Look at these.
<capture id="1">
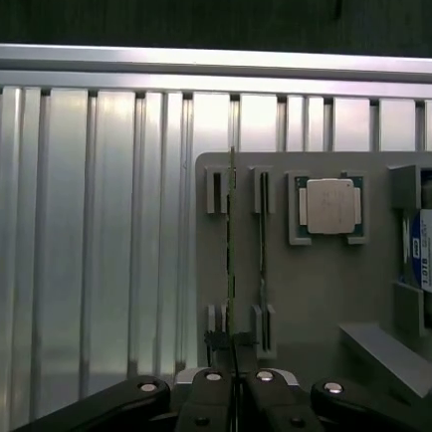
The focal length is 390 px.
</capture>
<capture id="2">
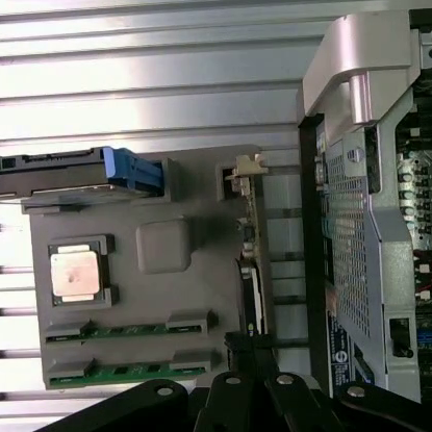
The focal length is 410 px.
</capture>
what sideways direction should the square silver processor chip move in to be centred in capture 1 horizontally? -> Left.
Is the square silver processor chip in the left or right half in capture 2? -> Left.
